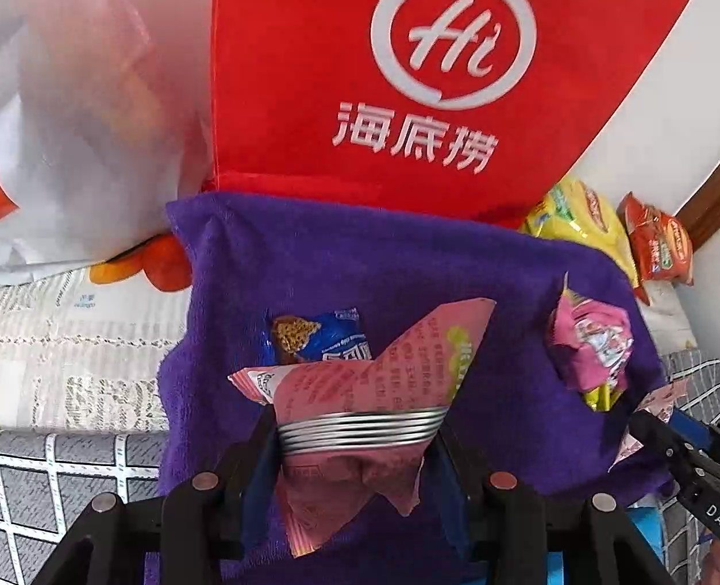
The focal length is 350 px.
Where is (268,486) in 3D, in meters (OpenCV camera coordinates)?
(-0.024, 0.051, 0.082)

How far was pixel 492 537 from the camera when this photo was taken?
5.8 cm

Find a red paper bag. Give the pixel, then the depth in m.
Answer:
(416,69), 0.150 m

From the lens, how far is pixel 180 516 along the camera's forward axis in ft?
0.182

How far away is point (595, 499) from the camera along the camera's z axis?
0.059m

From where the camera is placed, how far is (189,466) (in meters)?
0.116

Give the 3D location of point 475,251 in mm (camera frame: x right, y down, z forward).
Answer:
(84, -31, 249)

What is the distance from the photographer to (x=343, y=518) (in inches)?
3.95

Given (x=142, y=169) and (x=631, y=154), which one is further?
(x=631, y=154)

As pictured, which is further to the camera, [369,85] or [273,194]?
[273,194]

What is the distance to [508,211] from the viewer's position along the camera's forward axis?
237 millimetres

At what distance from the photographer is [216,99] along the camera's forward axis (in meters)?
0.150

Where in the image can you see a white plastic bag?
(43, 126)

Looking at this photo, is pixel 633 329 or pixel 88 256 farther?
pixel 633 329

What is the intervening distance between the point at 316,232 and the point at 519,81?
0.151m

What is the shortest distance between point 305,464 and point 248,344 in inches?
3.76

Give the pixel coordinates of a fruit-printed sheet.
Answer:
(43, 339)

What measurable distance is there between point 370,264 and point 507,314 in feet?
0.346

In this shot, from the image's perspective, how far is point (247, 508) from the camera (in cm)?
6.6

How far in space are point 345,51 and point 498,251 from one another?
0.582ft
